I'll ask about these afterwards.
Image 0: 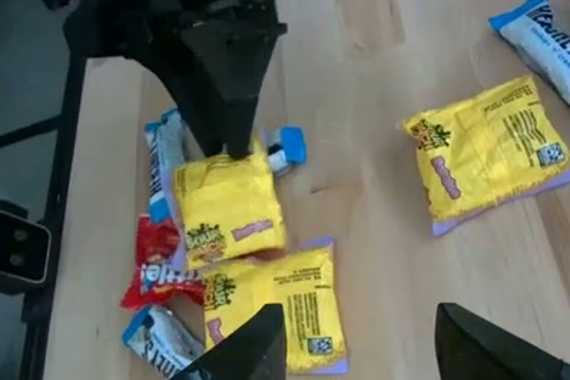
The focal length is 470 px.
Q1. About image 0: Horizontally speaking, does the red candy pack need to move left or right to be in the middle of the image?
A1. Right.

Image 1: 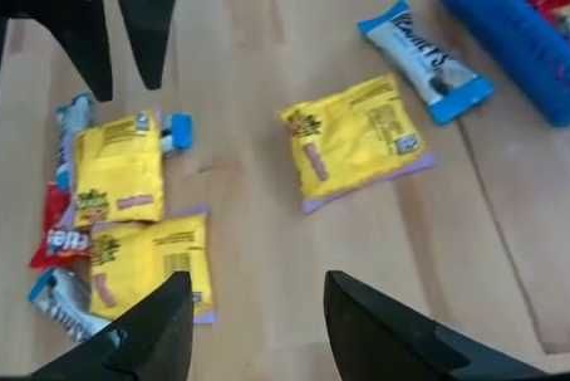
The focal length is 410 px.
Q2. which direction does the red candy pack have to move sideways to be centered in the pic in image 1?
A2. Right.

